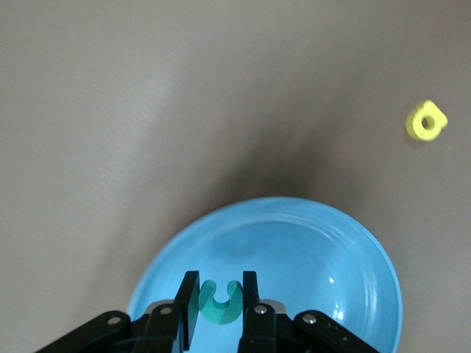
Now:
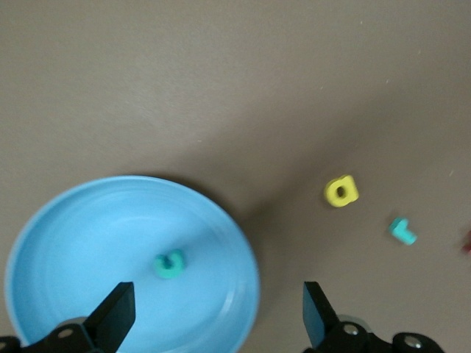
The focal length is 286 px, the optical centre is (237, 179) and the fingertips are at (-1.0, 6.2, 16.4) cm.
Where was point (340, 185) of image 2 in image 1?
[423, 115]
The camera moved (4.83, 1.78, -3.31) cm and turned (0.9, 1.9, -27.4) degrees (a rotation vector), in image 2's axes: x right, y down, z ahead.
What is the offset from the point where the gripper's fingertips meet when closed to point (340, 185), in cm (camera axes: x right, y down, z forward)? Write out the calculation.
Match in image 1: (423, 115)
Lens distortion: small
Without the rotation = (423, 115) rotated by (-0.9, -1.9, 27.4) degrees = (417, 209)
Parallax in x = 417 - 340 = 77 px
Pixels from centre = 417 - 237 = 180 px
Depth = (focal length * move right - pixels from centre * move ahead) / parallax = (286 * 4.83 - 180 * (-3.31)) / 77 = (1381.38 - (-595.8)) / 77 = 1977.18 / 77 = 25.7 cm
Right of the camera = (x - centre x) * depth / focal length = (340 - 237) * 25.7 / 286 = 9.3 cm
Down from the camera = (y - centre y) * depth / focal length = (185 - 179) * 25.7 / 286 = 0.5 cm
From the fingertips = (right, down, depth) - fingertips = (9.3, 0.5, 25.7) - (-1.0, 6.2, 16.4) = (10.3, -5.7, 9.3) cm
Between the fingers? no
